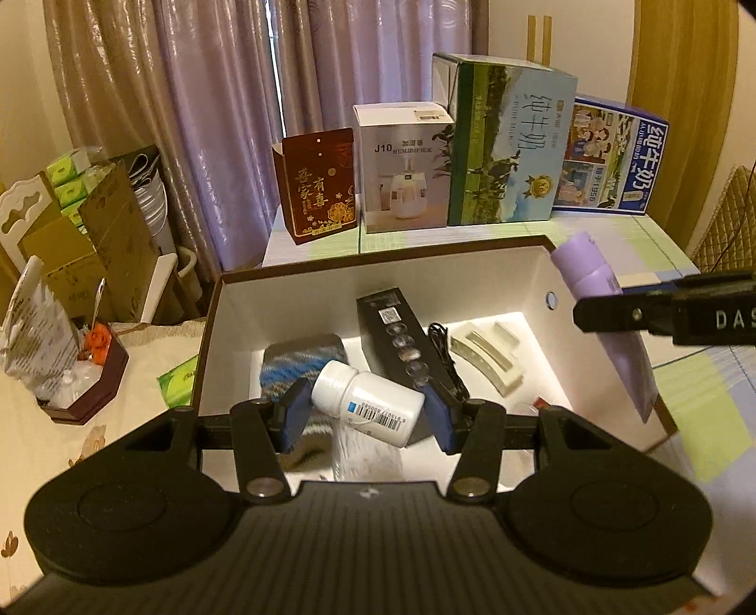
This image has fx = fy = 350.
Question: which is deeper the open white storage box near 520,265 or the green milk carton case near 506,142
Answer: the green milk carton case

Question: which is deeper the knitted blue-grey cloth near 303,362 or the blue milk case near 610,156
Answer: the blue milk case

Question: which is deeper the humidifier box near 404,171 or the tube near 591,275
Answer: the humidifier box

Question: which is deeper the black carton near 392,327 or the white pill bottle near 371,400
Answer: the black carton

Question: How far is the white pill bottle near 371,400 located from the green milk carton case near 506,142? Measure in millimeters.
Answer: approx. 473 mm

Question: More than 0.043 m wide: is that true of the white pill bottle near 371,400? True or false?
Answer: false

